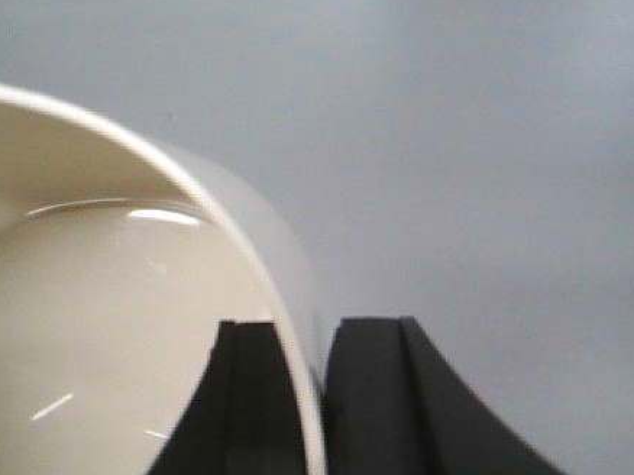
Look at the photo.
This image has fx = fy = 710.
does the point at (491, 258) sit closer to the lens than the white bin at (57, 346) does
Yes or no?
No
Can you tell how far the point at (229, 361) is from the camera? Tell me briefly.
Roughly 0.3 ft from the viewpoint.
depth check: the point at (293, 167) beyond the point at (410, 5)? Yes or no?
No
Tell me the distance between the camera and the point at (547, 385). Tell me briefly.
Close to 3.7 ft.
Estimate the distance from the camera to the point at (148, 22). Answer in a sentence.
It's about 5.6 ft away.
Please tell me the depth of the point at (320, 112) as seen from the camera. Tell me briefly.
Looks like 4.9 ft.
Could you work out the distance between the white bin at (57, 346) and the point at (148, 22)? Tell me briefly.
Roughly 5.5 ft.
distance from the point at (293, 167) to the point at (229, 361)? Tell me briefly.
approx 4.3 ft
